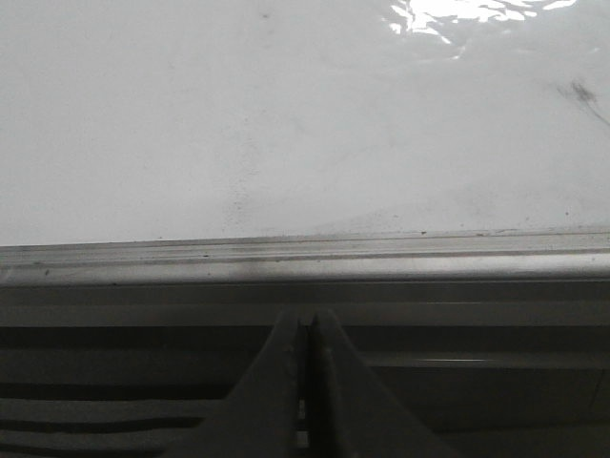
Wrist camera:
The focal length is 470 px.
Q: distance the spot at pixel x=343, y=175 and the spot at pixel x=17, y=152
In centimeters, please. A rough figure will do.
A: Close to 17 cm.
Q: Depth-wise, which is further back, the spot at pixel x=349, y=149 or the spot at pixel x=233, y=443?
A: The spot at pixel x=349, y=149, it's more distant.
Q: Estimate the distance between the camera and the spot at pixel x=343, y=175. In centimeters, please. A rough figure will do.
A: It's 21 cm away.
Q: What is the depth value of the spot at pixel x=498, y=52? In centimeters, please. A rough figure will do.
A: Maybe 21 cm.
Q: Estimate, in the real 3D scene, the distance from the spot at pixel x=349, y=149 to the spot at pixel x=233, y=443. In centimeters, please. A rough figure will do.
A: The distance is about 17 cm.
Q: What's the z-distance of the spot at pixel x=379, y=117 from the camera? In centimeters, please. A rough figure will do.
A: That's 21 cm.
